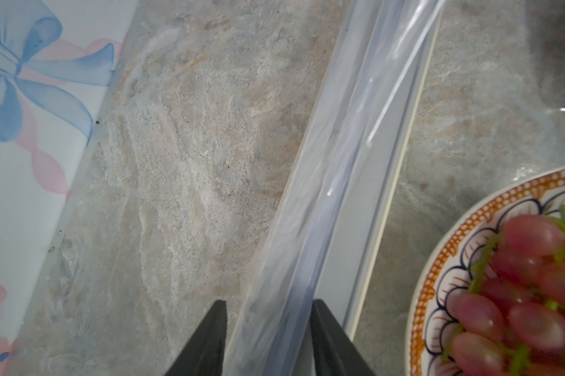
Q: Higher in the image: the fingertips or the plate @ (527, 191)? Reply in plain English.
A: The plate @ (527, 191) is higher in the image.
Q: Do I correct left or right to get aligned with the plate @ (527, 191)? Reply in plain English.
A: From the hand's current position, the plate is to the right.
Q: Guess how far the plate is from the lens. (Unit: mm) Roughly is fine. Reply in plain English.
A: The distance from the camera to the plate comes out to 111 millimeters.
